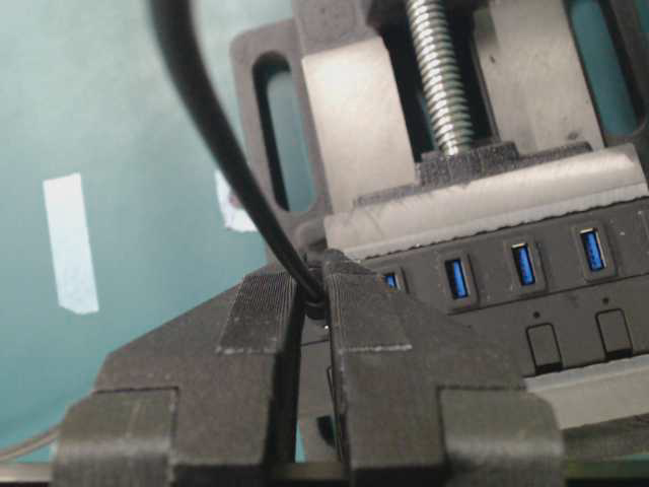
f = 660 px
What is the distance between the camera and the fixed hub at column 527, row 285? 200 millimetres
Depth difference? the surface at column 161, row 117 vs. the vise at column 355, row 113. 45 millimetres
The surface at column 249, row 39 and the surface at column 554, row 376: which is further from the camera? The surface at column 249, row 39
The surface at column 578, row 363 — depth? 196 millimetres
Depth estimate for the surface at column 22, row 393, please. 284 millimetres
From this vantage point, how far off is the surface at column 273, row 168? 275 millimetres
